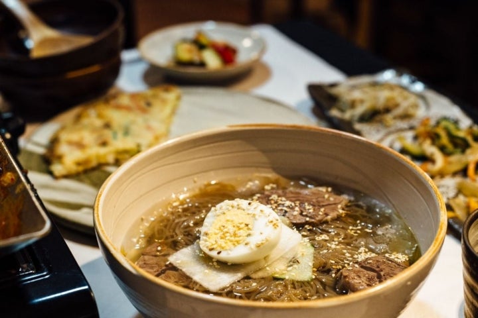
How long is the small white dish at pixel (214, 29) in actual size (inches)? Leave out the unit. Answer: 5.2
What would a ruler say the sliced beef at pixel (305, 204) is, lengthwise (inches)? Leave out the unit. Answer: 2.2
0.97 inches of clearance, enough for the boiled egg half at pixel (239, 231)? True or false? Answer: false
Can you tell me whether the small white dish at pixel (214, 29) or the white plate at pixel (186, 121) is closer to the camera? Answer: white plate
